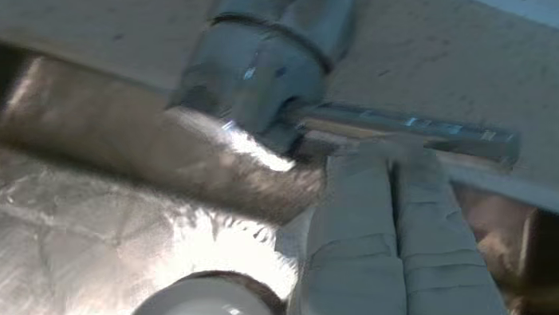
Question: Which is farther out, point [312, 9] or point [4, 173]?
Answer: point [4, 173]

Question: Judging from the image, how far is point [4, 173] from point [244, 207]? Answer in mm.
Answer: approx. 202 millimeters

Question: How distant is point [173, 224] from point [10, 226]? Answer in mm.
Answer: approx. 132 millimeters

Question: Find the distance between point [244, 207] and the camera. Answer in mm.
Answer: approx. 449 millimeters

Question: Taking depth into account, what's the distance between point [242, 304] and point [184, 218]? Answer in mm.
Answer: approx. 88 millimeters

Question: Tell me how far into the scene point [10, 226] sits, measured from the camera. Answer in mm.
Answer: approx. 446 millimeters

